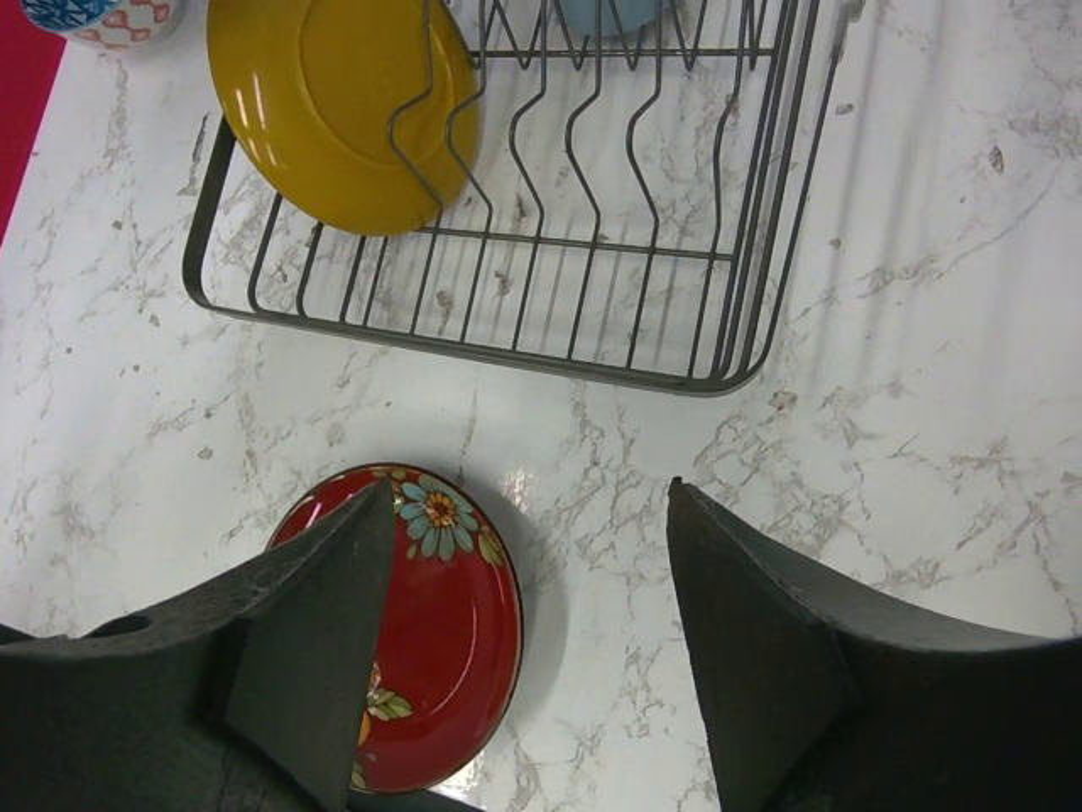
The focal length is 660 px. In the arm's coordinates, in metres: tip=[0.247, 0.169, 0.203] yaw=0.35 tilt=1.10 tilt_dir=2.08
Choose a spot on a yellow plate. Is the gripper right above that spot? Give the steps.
Yellow plate: at (313, 75)
Going straight down, the gripper lands at: (645, 526)
Offset right in the picture ≈ -0.127 m
Offset up in the picture ≈ 0.200 m
Picture right, in the arm's axes = (cos(yaw), sin(yaw)) = (cos(0.35), sin(0.35)) = (0.939, 0.343)
Picture up, in the arm's axes = (-sin(yaw), cos(yaw)) = (-0.343, 0.939)
Move = offset right × picture right + offset up × picture up = -0.127 × (0.939, 0.343) + 0.200 × (-0.343, 0.939) = (-0.188, 0.144) m
Goal = tip + move = (0.247, 0.169) + (-0.188, 0.144) = (0.059, 0.313) m
Length of the move = √((-0.188)² + 0.144²) = 0.237 m
Lined up (within 0.02 m)? 0.237 ≥ 0.02, so no
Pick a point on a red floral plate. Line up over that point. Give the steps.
Red floral plate: at (448, 650)
Going straight down, the gripper lands at: (645, 526)
Offset right in the picture ≈ -0.098 m
Offset up in the picture ≈ -0.060 m
Picture right, in the arm's axes = (cos(yaw), sin(yaw)) = (cos(0.35), sin(0.35)) = (0.939, 0.343)
Picture up, in the arm's axes = (-sin(yaw), cos(yaw)) = (-0.343, 0.939)
Move = offset right × picture right + offset up × picture up = -0.098 × (0.939, 0.343) + (-0.060) × (-0.343, 0.939) = (-0.071, -0.090) m
Goal = tip + move = (0.247, 0.169) + (-0.071, -0.090) = (0.176, 0.079) m
Length of the move = √((-0.071)² + (-0.090)²) = 0.115 m
Lined up to begin with (within 0.02 m)? 0.115 ≥ 0.02, so no
